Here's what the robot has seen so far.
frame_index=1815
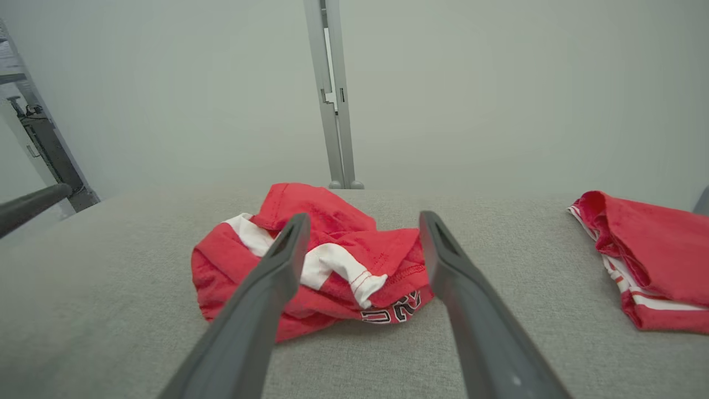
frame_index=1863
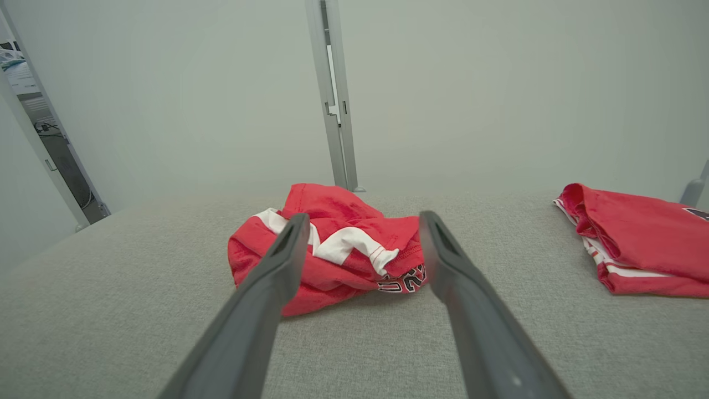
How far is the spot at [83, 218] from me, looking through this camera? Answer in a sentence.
The camera's distance to the spot at [83, 218] comes out to 881 mm.
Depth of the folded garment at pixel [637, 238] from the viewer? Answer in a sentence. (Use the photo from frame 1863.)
The camera is separated from the folded garment at pixel [637, 238] by 279 mm.
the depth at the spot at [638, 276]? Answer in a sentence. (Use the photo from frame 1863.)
From where the picture was taken, the spot at [638, 276] is about 249 mm away.
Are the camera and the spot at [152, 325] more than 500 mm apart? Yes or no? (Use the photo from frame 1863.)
no
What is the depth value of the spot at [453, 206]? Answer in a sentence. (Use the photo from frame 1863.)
Seen from the camera, the spot at [453, 206] lies at a depth of 431 mm.
